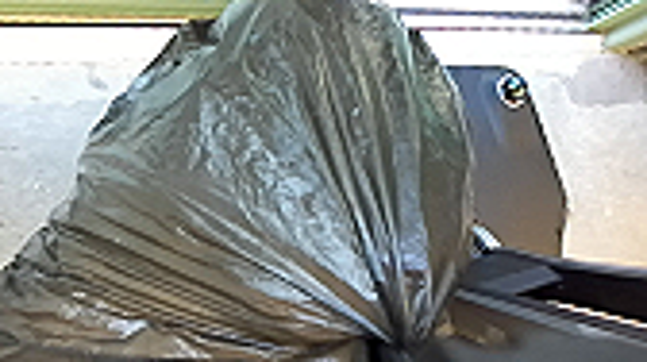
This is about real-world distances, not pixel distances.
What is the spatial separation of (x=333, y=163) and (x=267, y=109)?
0.038 meters

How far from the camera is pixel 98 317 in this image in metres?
0.146

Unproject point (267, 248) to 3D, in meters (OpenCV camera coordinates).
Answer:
(-0.020, 0.024, 0.126)

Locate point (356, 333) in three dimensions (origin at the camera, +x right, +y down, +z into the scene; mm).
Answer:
(12, 55, 126)

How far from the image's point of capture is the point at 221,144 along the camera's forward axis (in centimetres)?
16.2

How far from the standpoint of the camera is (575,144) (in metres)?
0.951

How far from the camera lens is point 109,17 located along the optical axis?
70.1 centimetres

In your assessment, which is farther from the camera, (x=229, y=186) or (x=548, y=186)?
(x=548, y=186)

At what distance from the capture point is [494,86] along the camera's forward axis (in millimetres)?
585

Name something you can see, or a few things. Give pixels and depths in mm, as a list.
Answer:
- trash bag [279, 163]: 140 mm

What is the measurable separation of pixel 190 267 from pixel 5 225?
677 millimetres

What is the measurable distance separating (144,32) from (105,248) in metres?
0.717

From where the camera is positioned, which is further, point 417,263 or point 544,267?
point 544,267

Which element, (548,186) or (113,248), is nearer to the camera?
(113,248)

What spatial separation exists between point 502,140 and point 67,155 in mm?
773

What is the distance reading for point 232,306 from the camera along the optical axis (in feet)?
0.447

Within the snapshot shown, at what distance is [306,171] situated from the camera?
0.444ft

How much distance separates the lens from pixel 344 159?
13.8 centimetres
